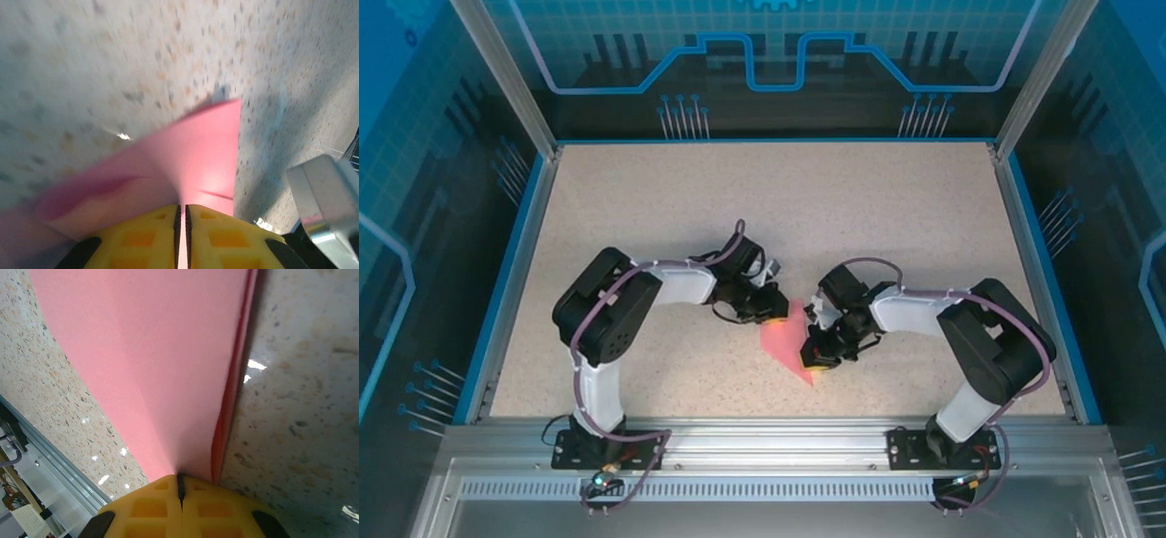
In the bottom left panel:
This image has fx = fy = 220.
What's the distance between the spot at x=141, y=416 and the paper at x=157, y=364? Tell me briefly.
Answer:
That's roughly 1.1 inches.
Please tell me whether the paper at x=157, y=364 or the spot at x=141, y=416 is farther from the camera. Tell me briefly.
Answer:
It's the spot at x=141, y=416.
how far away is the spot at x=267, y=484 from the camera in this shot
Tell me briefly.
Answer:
2.5 inches from the camera.
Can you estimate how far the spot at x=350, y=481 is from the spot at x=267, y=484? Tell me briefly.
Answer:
Straight line: 0.8 inches.
